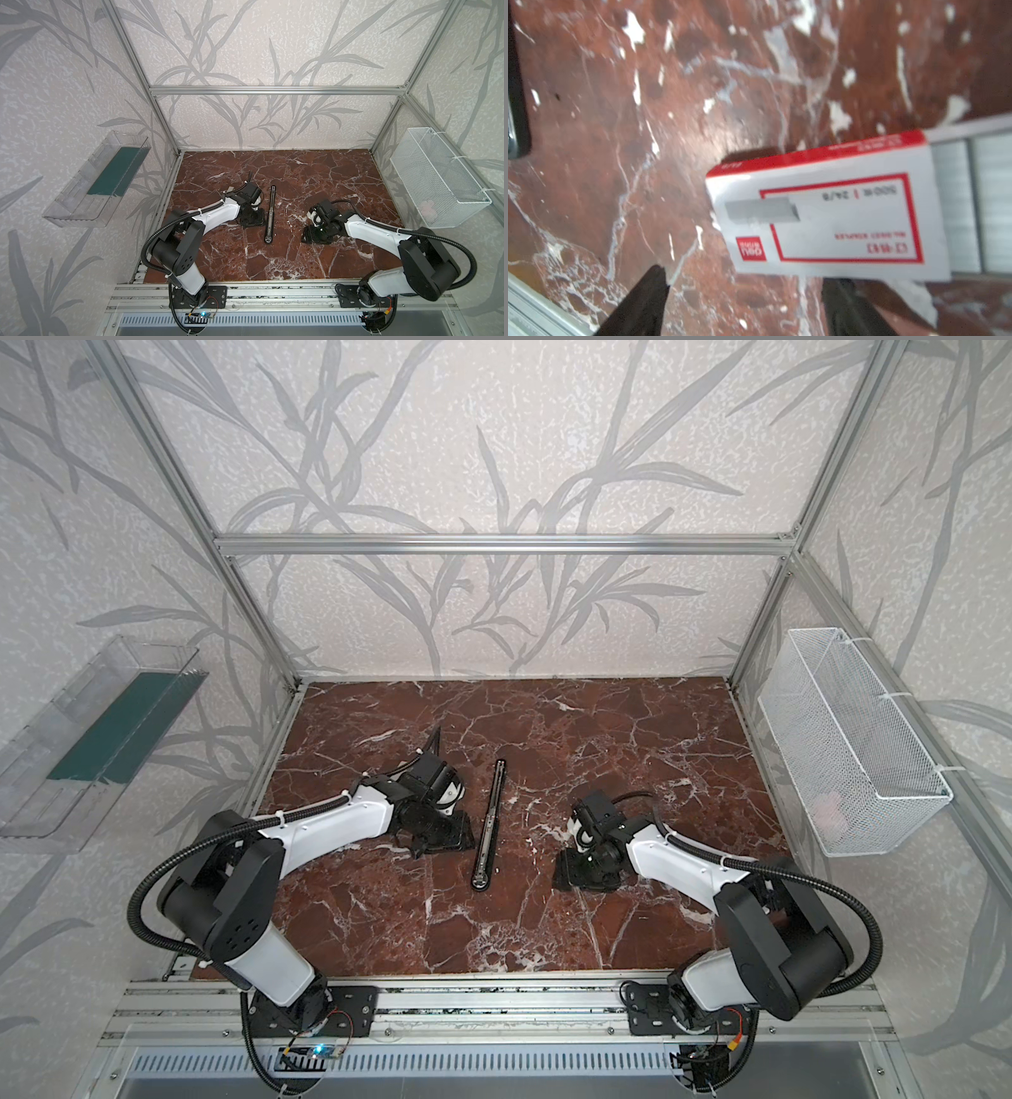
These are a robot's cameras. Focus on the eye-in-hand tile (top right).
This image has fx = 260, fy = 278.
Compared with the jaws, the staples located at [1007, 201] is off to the right.
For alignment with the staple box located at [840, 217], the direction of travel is right.
